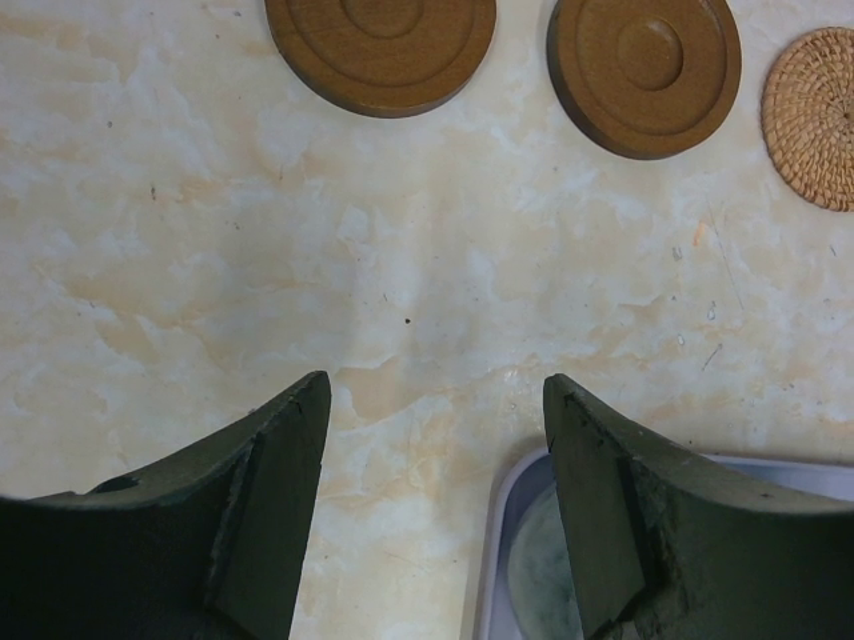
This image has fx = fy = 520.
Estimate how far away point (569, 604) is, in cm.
18.6
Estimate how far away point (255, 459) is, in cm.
9.1
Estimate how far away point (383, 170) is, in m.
0.252
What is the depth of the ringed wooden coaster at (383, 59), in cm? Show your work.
True size ≈ 9.2 cm
Edge pixels: (286, 58), (481, 58)
Size in the image = 481 - 286 = 195 px
Distance from the camera = focal length * true size / size in the image = 520 * 9.2 / 195 = 24.5 cm
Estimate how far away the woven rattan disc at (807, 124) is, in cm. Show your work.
True size ≈ 9.5 cm
Edge pixels: (807, 34), (807, 199)
Size in the image = 199 - 34 = 165 px
Distance from the camera = focal length * true size / size in the image = 520 * 9.5 / 165 = 29.9 cm
